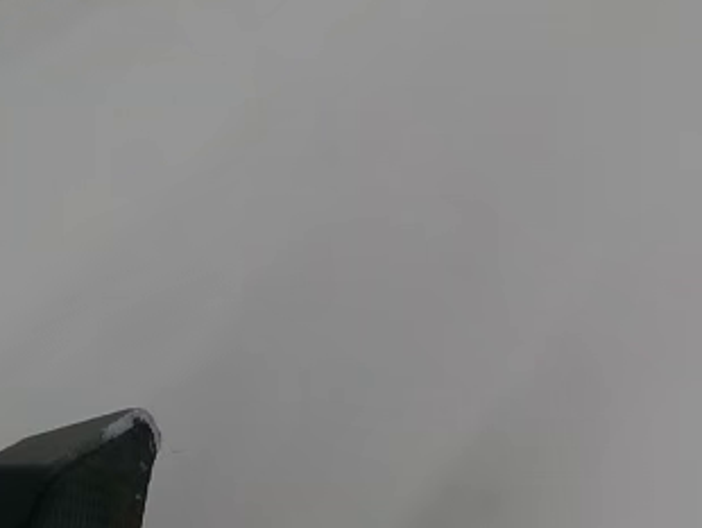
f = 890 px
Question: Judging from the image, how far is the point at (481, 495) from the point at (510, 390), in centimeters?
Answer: 2.6cm

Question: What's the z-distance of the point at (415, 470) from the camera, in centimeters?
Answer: 18.4cm

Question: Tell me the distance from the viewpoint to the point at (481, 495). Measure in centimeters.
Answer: 18.2cm

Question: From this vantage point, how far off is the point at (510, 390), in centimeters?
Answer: 19.6cm

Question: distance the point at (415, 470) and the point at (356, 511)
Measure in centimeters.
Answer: 1.6cm

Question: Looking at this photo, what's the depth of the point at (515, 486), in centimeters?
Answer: 18.4cm

